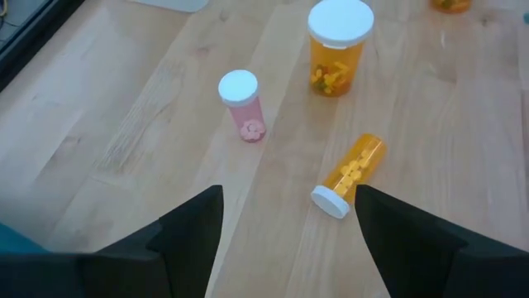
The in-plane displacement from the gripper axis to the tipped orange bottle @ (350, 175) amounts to 4.8 centimeters to the right and 2.5 centimeters down.
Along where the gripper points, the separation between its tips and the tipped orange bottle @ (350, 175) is 7.4 centimeters.
